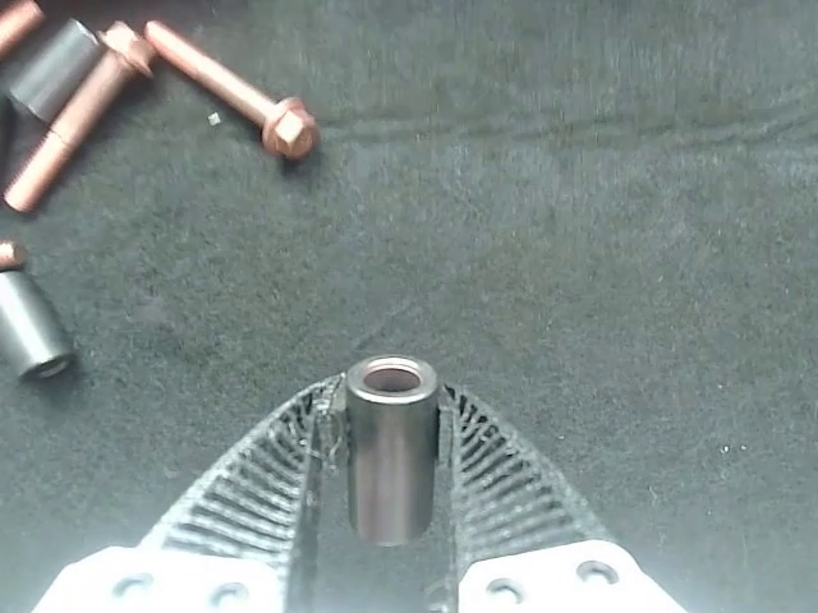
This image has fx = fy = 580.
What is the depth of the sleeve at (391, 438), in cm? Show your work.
Physical size ~ 4.1 cm
Edges: (389, 546), (393, 357)
Size in pixels = sqrt((393 - 389)**2 + (546 - 357)**2) = 189 px
Depth = focal length * physical size / size in pixels = 580 * 4.1 / 189 = 12.6 cm
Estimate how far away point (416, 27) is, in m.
0.22
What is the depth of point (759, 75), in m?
0.21
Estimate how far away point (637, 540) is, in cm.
18.8
